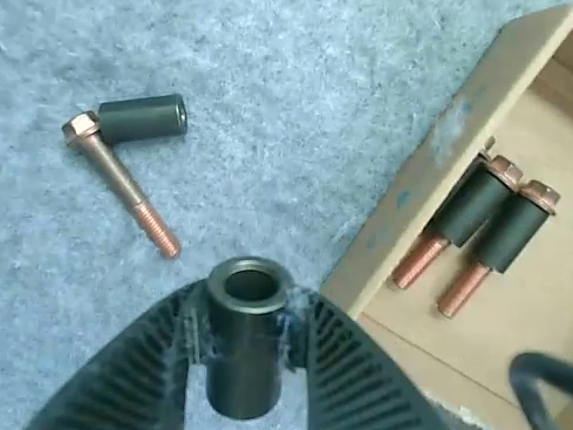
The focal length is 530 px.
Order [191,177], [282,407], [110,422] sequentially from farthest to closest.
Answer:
[282,407] > [191,177] > [110,422]

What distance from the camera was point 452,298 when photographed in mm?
252

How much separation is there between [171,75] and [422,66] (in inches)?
4.38

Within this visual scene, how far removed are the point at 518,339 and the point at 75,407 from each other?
240 millimetres

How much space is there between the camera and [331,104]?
23.7 centimetres

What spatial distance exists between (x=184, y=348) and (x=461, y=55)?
187 millimetres

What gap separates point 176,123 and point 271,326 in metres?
0.131

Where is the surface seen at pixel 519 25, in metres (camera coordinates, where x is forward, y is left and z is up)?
(0.219, -0.096, 0.079)

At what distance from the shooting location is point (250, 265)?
125mm

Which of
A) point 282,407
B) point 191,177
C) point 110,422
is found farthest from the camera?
point 282,407

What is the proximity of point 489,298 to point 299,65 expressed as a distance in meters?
0.146

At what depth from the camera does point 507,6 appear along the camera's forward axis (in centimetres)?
23.1

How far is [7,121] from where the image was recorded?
9.13 inches

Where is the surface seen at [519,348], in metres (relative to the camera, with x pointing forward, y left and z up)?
(0.270, -0.117, -0.067)

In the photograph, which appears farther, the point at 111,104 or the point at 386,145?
the point at 386,145

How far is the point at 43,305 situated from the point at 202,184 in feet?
0.317

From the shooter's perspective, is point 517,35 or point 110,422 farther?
point 517,35

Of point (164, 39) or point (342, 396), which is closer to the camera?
point (342, 396)

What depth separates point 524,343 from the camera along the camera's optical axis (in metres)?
0.270

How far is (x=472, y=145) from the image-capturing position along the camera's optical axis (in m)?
0.193

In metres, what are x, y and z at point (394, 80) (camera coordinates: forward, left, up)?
(0.236, -0.048, 0.060)

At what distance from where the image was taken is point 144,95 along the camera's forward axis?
232 millimetres

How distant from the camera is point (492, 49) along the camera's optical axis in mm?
229
